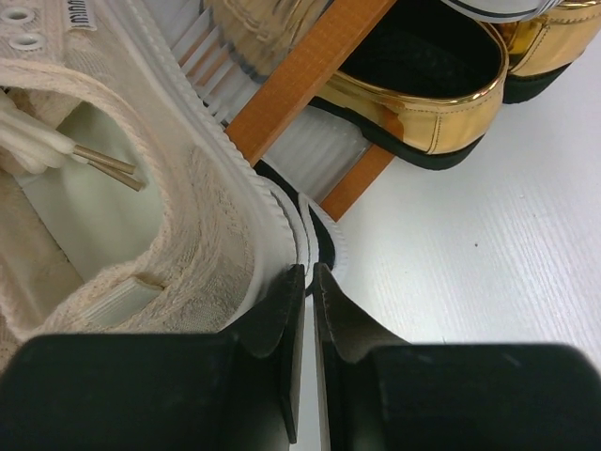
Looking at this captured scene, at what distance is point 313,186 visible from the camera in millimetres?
306

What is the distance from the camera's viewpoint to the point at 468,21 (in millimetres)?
194

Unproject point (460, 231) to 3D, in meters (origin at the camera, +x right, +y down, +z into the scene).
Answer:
(0.130, 0.005, 0.306)

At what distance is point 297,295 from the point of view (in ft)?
0.375

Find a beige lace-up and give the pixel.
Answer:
(189, 188)

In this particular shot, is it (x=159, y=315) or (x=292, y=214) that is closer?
(x=159, y=315)

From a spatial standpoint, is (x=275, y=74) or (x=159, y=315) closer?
(x=159, y=315)

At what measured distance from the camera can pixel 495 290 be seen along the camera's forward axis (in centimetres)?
30.2

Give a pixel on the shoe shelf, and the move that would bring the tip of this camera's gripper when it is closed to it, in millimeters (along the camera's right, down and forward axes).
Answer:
[310, 79], offset (1, -85, 16)

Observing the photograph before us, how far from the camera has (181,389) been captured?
0.103 feet

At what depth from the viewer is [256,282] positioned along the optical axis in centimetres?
11.6

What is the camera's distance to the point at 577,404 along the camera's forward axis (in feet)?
0.097

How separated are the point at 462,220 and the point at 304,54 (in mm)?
206

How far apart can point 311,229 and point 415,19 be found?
5.22 inches

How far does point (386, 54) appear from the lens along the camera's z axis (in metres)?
0.210

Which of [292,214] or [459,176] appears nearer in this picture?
[292,214]

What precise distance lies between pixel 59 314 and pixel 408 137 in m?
0.217

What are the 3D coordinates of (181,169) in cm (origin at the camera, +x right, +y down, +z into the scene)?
(-3.6, -1.7, 10.8)

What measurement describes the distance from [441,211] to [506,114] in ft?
0.319
